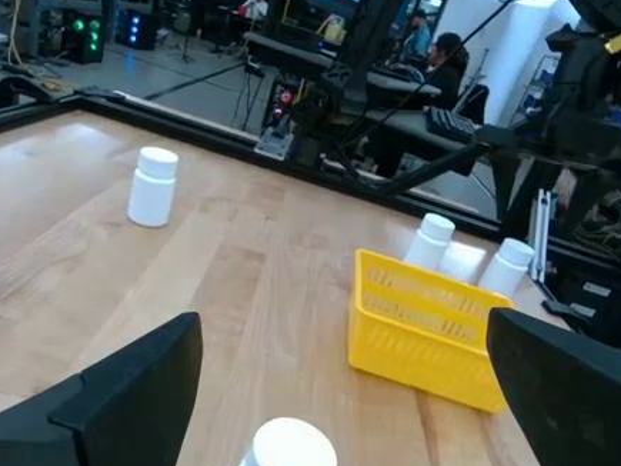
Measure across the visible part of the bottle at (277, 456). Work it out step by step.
Real size ~ 3.7 cm
Edge pixels: (246, 456), (336, 456)
Size in the image = 336 - 246 = 90 px
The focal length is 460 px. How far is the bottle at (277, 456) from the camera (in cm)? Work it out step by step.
Depth = focal length * real size / size in the image = 460 * 3.7 / 90 = 18.9 cm
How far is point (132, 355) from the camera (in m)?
0.082
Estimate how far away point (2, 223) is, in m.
0.378
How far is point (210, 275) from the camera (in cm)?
40.3
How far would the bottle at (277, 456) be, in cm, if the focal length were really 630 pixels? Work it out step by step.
Depth = focal length * real size / size in the image = 630 * 3.7 / 90 = 25.9 cm
